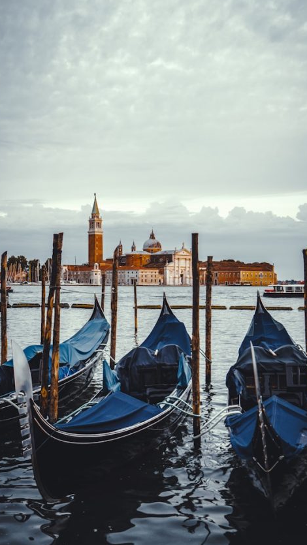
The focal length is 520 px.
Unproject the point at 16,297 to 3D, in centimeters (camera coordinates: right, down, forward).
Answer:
(-1656, 312, 6317)

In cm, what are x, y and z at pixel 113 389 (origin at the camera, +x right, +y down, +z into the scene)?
(-60, 177, 791)

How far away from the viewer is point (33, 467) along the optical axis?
5.25 metres

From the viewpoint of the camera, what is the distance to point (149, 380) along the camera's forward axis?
878 centimetres

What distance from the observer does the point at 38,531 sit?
5017 millimetres

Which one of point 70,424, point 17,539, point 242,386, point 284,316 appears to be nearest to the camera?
point 17,539

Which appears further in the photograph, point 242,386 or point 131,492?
point 242,386

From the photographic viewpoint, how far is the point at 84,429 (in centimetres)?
577

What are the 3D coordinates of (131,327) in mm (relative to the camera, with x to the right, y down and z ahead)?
(-1106, 2824, 26396)

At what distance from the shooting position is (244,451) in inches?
215

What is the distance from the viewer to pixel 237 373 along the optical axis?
7.73m

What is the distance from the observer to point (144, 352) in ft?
28.6

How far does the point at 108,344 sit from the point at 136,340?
179 cm

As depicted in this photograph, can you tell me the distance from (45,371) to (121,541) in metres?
3.08

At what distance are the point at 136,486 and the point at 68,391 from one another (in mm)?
4133

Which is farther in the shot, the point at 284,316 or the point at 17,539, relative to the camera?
the point at 284,316

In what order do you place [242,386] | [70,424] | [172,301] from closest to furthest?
[70,424] < [242,386] < [172,301]

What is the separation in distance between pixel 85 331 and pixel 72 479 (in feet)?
24.6

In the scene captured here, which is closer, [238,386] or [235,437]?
[235,437]

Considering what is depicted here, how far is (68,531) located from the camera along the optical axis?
5003 mm

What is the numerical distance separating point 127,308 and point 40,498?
40140 millimetres

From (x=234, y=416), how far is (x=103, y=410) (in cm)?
163

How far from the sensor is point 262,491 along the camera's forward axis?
17.5 feet
